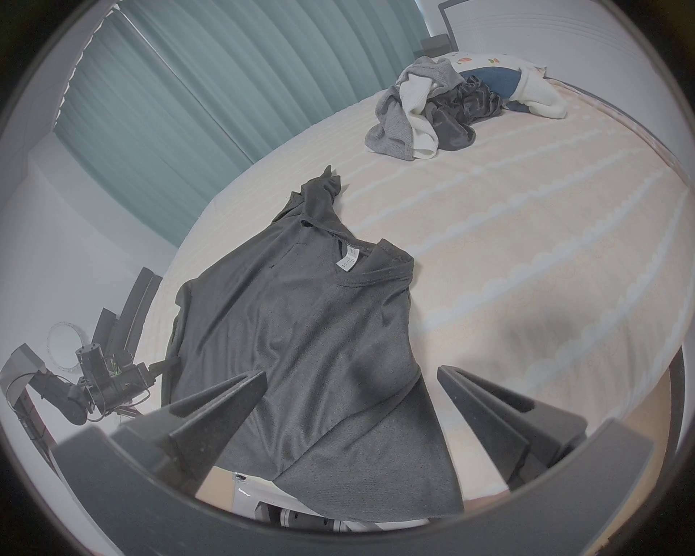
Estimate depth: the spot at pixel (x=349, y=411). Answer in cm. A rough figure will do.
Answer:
~13 cm
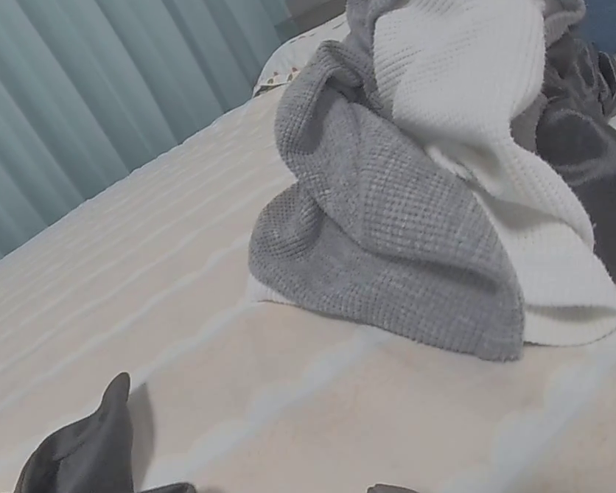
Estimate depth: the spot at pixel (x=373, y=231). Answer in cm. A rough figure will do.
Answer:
~16 cm
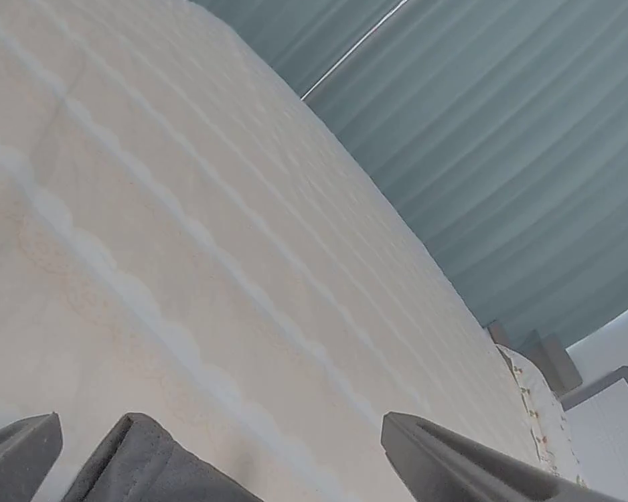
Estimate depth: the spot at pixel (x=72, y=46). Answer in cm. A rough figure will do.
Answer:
~21 cm
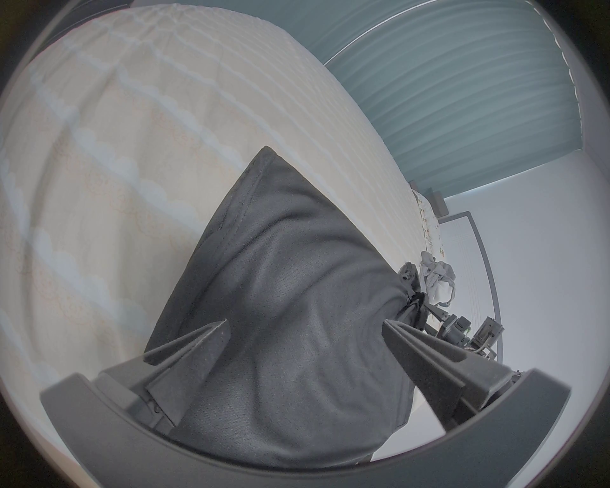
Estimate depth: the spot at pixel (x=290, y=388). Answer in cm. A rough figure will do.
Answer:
~12 cm
